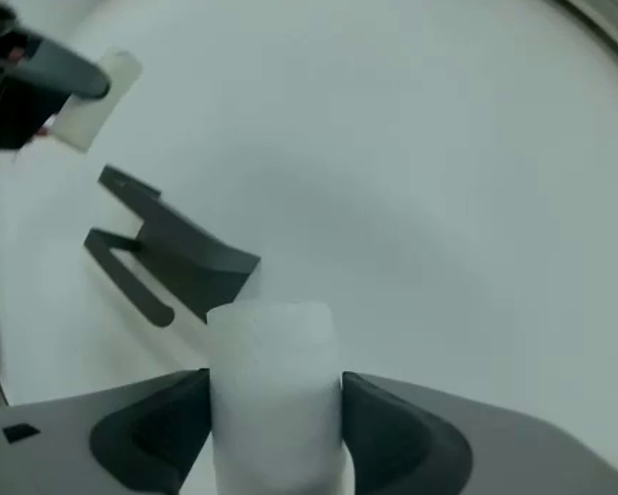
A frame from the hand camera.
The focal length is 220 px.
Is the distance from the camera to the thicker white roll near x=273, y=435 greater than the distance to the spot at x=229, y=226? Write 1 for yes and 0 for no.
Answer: 0
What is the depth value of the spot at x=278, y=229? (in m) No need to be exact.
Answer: Its depth is about 0.23 metres.
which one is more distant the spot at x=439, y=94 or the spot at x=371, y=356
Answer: The spot at x=439, y=94, I'd say.
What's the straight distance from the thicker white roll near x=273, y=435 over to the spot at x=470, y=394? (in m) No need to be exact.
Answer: 0.24 metres or so.
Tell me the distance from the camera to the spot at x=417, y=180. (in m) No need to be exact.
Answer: It's 0.22 metres away.
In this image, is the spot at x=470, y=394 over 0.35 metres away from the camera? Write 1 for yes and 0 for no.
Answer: 0
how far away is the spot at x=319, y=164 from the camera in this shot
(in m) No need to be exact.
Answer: Looks like 0.24 metres.
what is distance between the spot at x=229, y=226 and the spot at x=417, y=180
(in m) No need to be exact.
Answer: I get 0.21 metres.
